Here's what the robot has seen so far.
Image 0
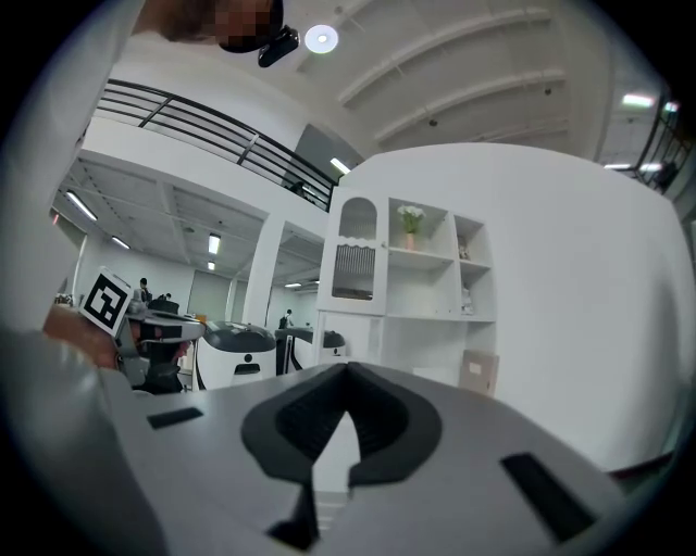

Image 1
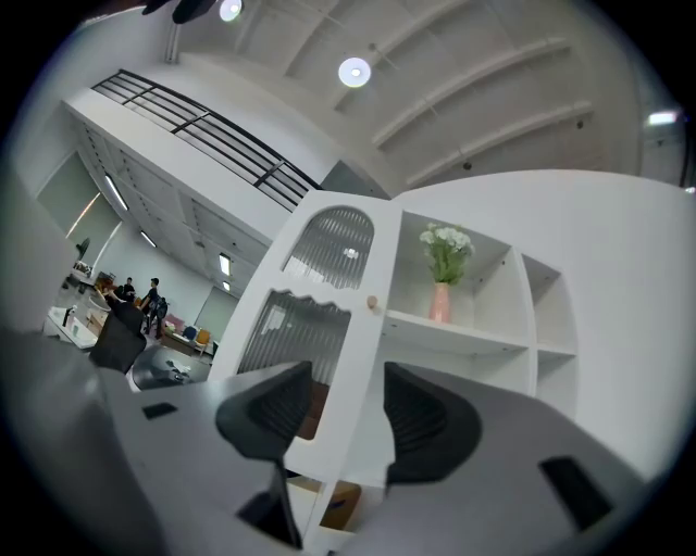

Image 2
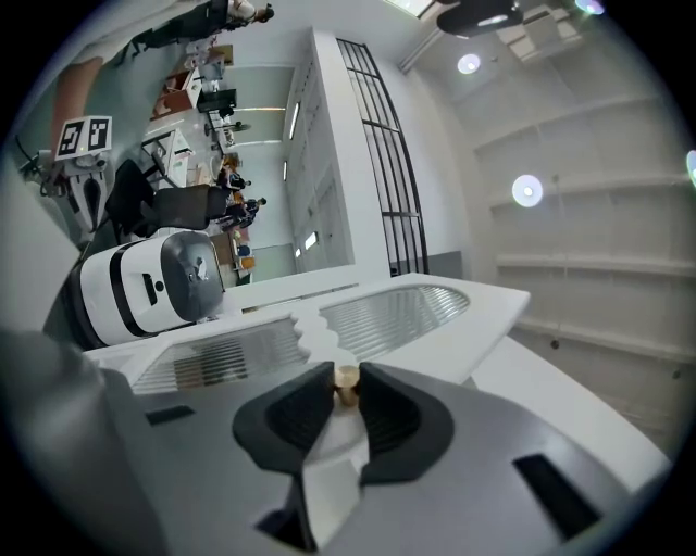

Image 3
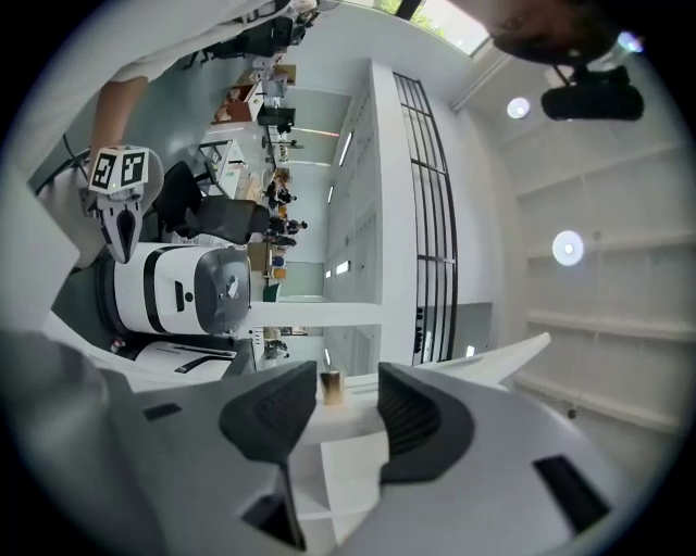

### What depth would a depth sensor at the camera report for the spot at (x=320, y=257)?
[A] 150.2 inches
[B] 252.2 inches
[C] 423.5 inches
[B] 252.2 inches

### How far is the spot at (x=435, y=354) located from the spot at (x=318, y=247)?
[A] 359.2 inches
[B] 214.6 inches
[B] 214.6 inches

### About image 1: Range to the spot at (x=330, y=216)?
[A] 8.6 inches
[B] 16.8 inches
[B] 16.8 inches

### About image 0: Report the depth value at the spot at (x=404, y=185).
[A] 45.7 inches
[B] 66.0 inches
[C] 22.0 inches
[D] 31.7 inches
[B] 66.0 inches

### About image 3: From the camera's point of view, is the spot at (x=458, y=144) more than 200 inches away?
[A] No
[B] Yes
[A] No

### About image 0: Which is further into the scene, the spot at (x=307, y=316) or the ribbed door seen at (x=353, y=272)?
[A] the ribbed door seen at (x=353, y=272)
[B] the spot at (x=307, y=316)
[B] the spot at (x=307, y=316)

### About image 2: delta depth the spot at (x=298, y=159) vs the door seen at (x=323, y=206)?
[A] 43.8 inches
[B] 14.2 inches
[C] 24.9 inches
[C] 24.9 inches

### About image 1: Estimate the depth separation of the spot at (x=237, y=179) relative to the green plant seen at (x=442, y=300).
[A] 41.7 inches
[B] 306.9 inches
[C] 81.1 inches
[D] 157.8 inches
[A] 41.7 inches

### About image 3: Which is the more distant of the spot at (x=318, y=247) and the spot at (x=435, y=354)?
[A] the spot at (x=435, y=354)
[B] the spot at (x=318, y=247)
[B] the spot at (x=318, y=247)

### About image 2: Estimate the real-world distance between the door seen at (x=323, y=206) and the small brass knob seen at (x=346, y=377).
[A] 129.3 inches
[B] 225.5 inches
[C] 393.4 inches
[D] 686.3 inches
[A] 129.3 inches

